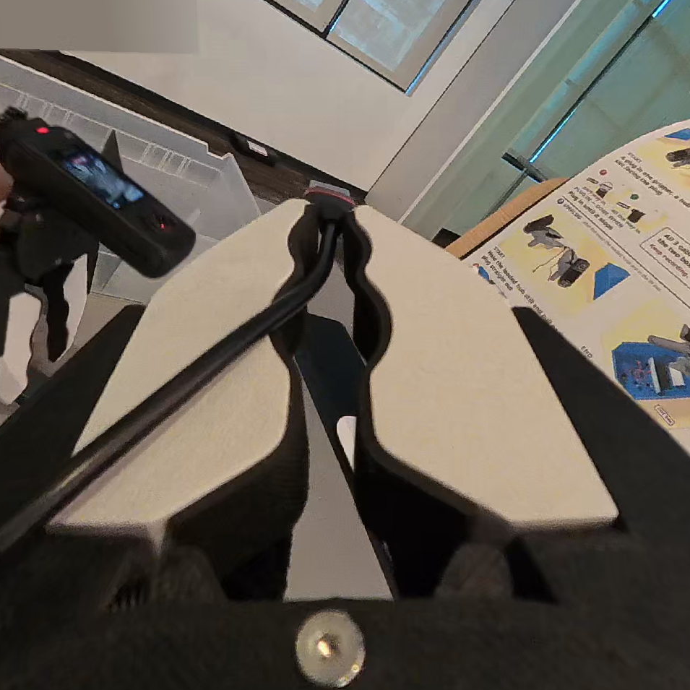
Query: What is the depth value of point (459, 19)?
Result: 322.6 centimetres
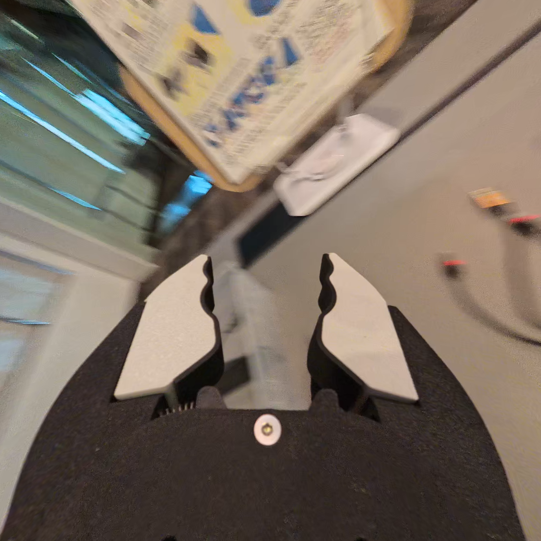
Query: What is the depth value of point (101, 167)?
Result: 434.8 centimetres
